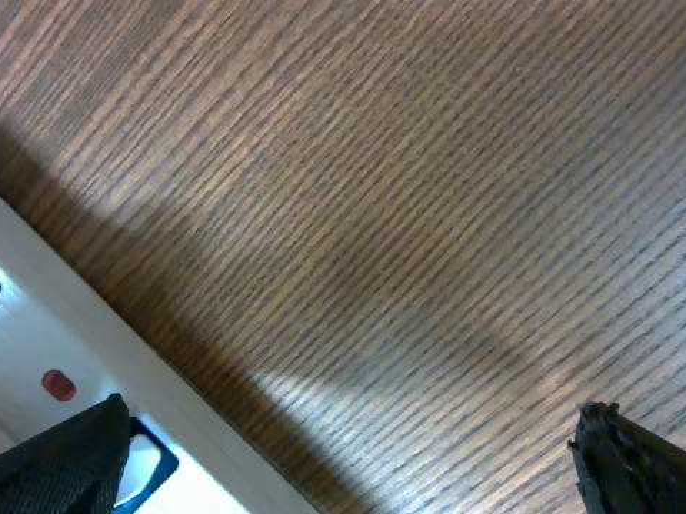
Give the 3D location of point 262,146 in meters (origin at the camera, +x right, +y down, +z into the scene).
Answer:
(-0.019, -0.026, 0.108)

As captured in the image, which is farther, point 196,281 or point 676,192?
point 196,281

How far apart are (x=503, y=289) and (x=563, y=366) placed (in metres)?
0.022

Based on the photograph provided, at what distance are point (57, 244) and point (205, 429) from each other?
6.0 centimetres

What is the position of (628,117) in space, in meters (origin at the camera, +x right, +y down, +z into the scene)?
(0.059, -0.029, 0.093)

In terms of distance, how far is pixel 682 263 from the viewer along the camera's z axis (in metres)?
0.096

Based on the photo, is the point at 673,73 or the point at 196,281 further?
the point at 196,281

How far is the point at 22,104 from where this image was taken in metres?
0.114

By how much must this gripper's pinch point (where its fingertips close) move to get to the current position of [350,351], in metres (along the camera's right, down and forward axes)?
(0.000, -0.012, 0.016)

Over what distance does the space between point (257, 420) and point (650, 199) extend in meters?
0.104

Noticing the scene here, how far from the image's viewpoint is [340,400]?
0.371 feet

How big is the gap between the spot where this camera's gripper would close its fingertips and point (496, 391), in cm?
3.6

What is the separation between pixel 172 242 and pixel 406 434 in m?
0.074

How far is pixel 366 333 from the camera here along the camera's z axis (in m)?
0.109

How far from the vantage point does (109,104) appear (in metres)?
0.112

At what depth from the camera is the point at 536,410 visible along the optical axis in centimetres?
10.6

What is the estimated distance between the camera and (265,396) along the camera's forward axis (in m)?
0.116

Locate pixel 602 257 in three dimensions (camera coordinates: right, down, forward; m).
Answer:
(0.056, 0.000, 0.098)

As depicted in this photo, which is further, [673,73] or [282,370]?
[282,370]

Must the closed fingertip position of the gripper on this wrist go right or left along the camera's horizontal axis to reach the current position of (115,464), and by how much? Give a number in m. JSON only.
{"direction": "left", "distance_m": 0.046}

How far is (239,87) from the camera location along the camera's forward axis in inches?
4.19

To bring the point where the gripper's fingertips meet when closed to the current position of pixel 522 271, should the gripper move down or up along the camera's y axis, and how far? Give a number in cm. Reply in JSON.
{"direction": "up", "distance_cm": 3.1}

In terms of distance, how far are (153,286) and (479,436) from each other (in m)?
0.087

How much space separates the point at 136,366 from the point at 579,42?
0.392ft

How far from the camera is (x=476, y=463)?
11.0cm
